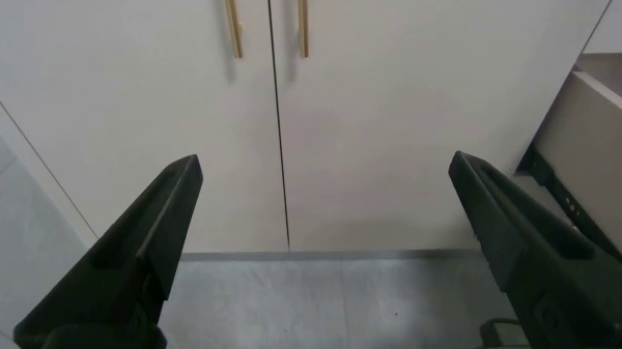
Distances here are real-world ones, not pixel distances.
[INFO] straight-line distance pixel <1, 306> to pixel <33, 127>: 28.5 cm.
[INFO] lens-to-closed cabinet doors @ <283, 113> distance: 48.9 cm.
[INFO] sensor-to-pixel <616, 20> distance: 41.7 cm.
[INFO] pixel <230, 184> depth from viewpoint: 58.9 cm.
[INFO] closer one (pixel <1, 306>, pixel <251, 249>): Pixel <1, 306>.
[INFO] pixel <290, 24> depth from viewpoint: 40.1 cm.
